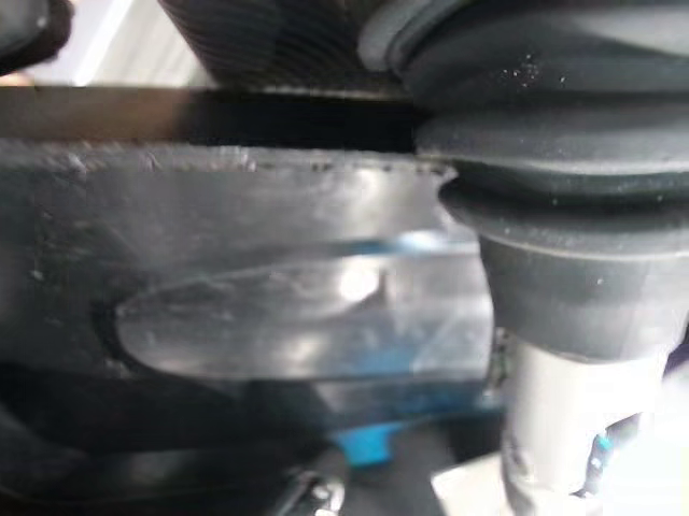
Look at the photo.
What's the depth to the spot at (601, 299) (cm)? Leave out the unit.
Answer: 7.5
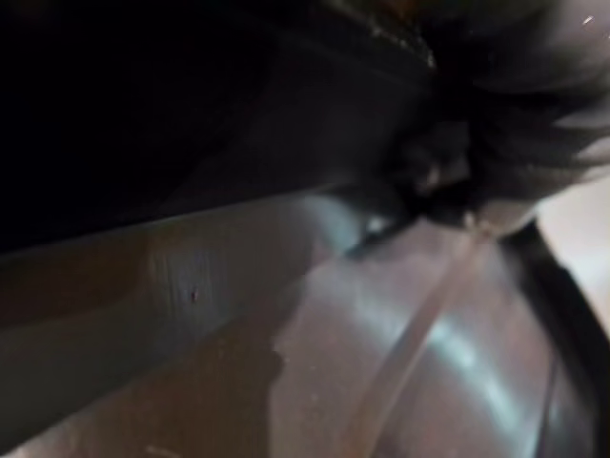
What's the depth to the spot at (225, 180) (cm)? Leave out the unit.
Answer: 6.5
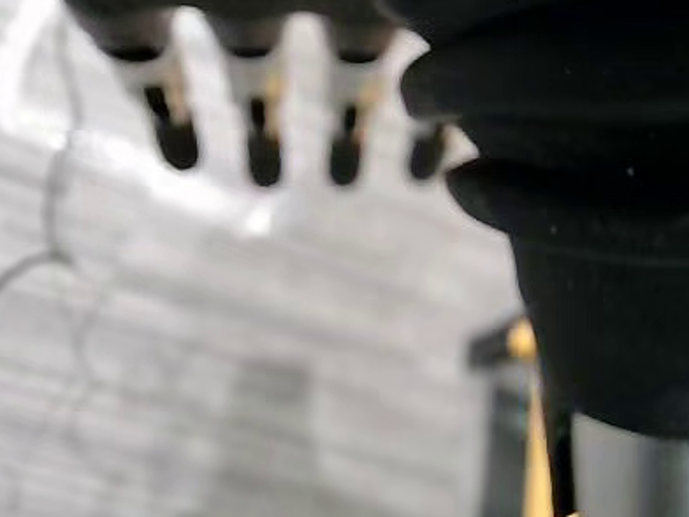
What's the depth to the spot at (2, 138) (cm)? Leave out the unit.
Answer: 58.9
